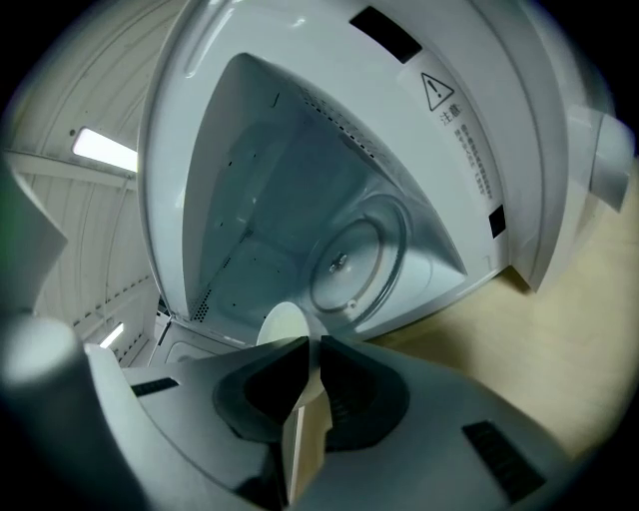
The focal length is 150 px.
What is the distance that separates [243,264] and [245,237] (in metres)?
0.08

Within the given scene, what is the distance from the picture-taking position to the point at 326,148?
241 mm

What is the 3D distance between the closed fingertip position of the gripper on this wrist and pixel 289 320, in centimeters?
5.0

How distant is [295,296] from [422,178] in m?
0.32

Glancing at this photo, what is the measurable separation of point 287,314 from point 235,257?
0.735ft

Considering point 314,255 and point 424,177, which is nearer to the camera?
point 424,177

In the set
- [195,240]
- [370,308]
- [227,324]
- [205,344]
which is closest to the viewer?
[195,240]

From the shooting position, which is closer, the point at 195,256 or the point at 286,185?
the point at 195,256

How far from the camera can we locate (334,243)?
310mm

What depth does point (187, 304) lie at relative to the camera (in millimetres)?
147

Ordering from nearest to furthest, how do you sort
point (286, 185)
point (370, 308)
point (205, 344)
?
point (370, 308), point (205, 344), point (286, 185)

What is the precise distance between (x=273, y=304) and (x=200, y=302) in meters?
0.14

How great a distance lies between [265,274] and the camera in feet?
1.15

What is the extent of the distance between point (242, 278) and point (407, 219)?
1.030 feet

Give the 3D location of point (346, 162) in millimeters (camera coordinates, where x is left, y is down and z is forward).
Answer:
(-60, -197, 263)

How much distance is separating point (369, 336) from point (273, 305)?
0.21 meters

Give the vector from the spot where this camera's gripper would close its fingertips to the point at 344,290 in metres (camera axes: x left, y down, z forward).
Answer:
(-0.048, -0.011, 0.107)

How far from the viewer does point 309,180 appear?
0.970 ft

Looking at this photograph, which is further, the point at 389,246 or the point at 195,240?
the point at 389,246

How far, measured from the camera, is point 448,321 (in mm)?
119

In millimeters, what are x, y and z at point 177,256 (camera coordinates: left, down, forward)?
(102, -4, 88)

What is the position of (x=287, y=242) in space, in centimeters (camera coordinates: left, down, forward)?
(7.9, -5.4, 40.0)

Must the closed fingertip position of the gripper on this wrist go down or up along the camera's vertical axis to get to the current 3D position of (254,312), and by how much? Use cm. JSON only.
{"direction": "down", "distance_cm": 4.4}

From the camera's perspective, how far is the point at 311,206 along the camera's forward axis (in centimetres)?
33.8

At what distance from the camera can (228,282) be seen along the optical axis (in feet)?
0.89

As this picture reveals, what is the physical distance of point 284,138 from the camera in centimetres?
19.6

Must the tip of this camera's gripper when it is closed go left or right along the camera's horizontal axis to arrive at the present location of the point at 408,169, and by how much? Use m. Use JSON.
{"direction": "right", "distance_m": 0.046}
